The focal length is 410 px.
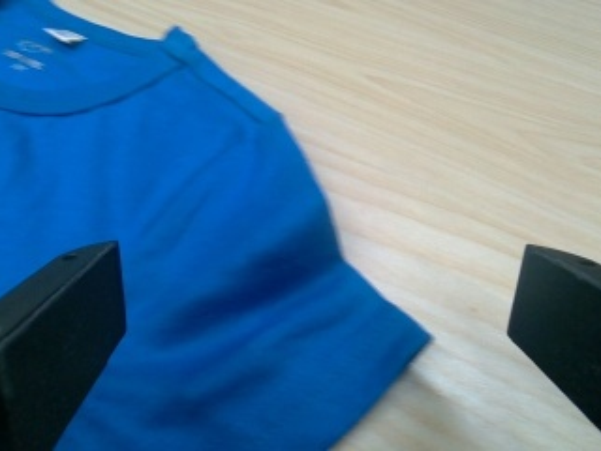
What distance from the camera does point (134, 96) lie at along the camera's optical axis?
0.178 m

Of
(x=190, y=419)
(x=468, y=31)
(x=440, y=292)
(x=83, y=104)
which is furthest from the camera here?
(x=468, y=31)

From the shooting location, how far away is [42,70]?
0.187 m

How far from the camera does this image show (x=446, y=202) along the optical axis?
153 millimetres

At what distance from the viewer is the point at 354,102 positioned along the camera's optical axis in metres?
0.185

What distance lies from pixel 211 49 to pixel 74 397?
18.2 cm

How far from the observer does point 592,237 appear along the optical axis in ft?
0.483

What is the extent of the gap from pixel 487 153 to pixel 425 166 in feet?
0.091

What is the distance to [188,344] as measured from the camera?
0.116 meters

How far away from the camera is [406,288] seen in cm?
13.1

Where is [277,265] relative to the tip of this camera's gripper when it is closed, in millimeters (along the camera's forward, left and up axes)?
(19, 10, -7)

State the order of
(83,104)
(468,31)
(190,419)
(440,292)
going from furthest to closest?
(468,31), (83,104), (440,292), (190,419)

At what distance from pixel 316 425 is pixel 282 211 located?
6.8 cm

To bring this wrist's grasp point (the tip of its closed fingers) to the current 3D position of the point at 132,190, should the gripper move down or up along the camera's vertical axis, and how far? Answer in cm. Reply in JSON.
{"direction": "up", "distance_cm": 1.9}

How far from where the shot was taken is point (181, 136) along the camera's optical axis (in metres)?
0.166

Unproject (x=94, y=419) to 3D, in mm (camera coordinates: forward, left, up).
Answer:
(102, 54, -51)

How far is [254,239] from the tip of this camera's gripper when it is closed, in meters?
0.030

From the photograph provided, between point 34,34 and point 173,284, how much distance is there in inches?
6.82

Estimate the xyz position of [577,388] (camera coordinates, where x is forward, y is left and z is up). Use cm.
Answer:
(7.6, -5.0, -2.9)

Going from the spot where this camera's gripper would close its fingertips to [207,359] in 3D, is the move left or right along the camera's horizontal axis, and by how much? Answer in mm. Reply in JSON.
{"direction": "left", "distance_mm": 28}

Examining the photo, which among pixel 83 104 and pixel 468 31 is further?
pixel 468 31

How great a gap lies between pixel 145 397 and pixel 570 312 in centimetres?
10.0

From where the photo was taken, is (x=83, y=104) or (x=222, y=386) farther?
(x=83, y=104)

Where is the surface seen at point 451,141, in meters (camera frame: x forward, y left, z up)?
(0.173, -0.062, 0.035)

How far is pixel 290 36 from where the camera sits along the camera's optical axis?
216mm

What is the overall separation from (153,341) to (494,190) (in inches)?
5.18

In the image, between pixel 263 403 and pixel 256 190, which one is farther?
pixel 256 190
